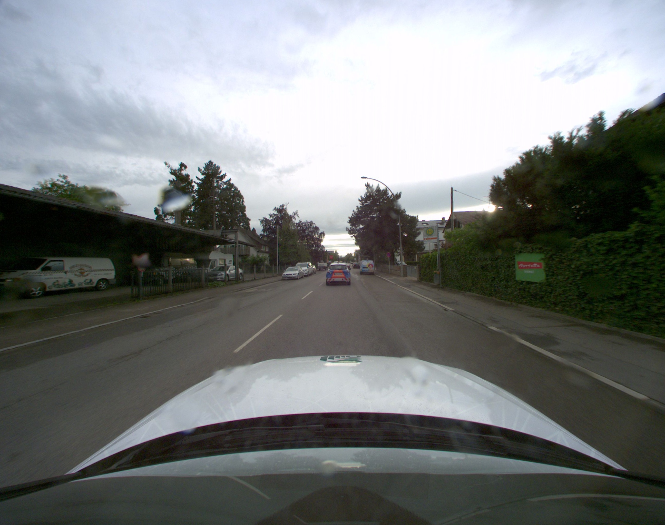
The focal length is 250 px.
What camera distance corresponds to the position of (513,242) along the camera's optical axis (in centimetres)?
807

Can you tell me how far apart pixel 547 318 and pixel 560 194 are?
3.00 metres

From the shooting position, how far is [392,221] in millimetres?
32524

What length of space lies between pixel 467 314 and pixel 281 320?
5146 mm

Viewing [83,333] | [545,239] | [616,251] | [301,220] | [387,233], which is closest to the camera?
[616,251]

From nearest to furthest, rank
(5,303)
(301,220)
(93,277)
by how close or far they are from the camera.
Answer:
(5,303)
(93,277)
(301,220)

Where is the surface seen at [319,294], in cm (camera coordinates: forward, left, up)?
(1178, 82, -158)

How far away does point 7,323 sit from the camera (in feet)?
23.4

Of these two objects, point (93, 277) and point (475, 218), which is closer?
point (475, 218)

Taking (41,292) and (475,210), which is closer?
(475,210)

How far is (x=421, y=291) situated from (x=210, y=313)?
9.51 meters

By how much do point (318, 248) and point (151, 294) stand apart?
184ft

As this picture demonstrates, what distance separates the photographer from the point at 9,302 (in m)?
10.0

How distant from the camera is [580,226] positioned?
604 cm

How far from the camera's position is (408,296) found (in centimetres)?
1107

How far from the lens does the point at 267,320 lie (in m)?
6.69

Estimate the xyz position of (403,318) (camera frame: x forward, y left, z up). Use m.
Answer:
(6.67, -1.79, -1.52)

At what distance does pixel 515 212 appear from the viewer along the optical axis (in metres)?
7.90

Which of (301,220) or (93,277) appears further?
(301,220)

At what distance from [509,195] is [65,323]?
1409 centimetres

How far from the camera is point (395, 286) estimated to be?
15.8 meters

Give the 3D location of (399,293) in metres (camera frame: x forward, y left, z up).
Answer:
(11.96, -2.97, -1.56)

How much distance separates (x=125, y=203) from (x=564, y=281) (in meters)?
57.8
